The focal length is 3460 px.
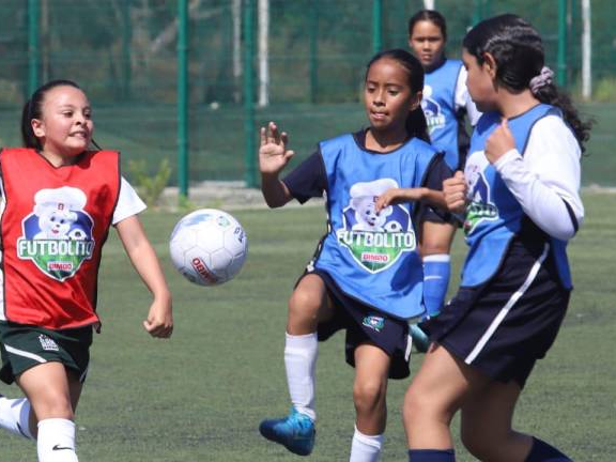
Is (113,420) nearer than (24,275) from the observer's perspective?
No

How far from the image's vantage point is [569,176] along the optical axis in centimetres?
1023

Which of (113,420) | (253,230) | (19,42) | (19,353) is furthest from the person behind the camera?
(19,42)

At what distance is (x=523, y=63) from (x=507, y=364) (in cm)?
93

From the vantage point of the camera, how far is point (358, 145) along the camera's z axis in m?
12.9

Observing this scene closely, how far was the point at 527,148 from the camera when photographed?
10321 millimetres

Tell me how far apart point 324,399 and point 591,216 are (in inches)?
720

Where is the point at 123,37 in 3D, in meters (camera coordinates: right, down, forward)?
(-2.10, -2.20, 39.35)

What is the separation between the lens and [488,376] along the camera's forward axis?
1040cm

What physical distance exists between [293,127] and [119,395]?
24617 millimetres

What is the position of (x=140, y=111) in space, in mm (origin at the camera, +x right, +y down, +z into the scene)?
(-1902, -1355, 39262)

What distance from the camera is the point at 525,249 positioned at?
10.4 meters

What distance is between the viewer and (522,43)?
10.5m

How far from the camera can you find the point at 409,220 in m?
12.6

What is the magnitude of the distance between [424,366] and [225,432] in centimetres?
392

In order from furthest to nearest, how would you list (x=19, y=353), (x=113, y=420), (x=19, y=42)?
(x=19, y=42) > (x=113, y=420) > (x=19, y=353)

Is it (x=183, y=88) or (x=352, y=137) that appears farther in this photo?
(x=183, y=88)

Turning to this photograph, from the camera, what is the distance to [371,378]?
12.3m

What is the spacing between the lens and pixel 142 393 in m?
16.3

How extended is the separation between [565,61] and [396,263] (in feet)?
100

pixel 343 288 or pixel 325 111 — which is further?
pixel 325 111

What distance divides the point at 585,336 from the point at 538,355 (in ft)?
30.2

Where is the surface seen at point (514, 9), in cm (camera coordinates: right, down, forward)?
(252, -270, 4209)
